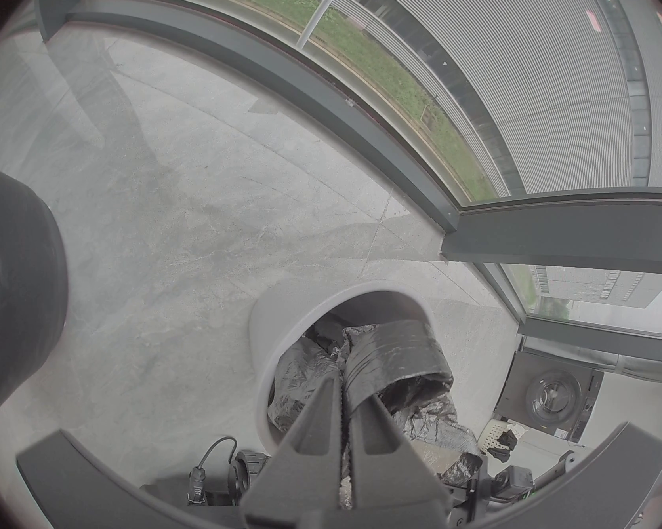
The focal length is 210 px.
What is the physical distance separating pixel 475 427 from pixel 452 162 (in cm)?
178.5

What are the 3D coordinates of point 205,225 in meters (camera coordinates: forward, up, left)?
(0.308, 0.065, 0.209)

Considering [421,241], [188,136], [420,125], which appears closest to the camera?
[188,136]

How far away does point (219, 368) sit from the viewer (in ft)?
1.073

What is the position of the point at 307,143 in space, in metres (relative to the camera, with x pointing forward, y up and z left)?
(0.378, 0.244, 0.049)

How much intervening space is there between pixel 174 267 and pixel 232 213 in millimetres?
131

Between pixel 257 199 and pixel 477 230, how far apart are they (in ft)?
1.874

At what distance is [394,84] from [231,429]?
778mm

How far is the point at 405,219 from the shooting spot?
1.682 ft

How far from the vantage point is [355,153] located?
430 millimetres

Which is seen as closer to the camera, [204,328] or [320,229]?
[204,328]

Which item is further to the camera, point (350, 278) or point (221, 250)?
point (350, 278)

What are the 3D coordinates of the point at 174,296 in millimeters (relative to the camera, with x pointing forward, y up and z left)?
(291, -51, 258)

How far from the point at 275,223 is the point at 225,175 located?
0.123 meters

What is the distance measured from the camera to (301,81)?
1.035ft

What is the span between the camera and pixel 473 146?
1.272ft

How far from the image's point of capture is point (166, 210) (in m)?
0.276

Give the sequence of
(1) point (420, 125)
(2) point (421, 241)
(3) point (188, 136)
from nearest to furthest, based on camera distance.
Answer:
(3) point (188, 136), (1) point (420, 125), (2) point (421, 241)

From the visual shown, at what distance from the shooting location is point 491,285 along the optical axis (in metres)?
0.818

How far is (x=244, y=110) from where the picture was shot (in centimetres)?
31.5

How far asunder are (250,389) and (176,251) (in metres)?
0.289

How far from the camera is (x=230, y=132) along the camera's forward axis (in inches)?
12.19

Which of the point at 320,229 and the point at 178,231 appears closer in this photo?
the point at 178,231
